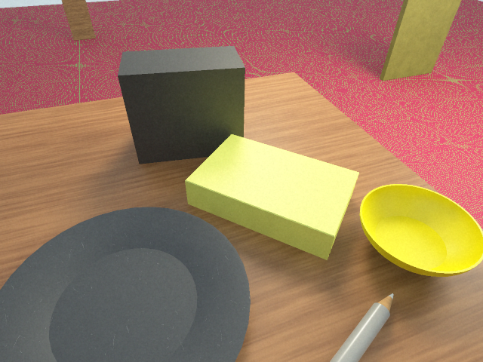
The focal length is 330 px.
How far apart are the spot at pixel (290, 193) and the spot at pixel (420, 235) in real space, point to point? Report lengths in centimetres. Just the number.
13
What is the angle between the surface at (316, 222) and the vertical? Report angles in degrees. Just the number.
90
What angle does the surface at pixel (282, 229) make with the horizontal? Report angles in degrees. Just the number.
90
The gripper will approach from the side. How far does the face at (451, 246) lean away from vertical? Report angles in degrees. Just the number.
51
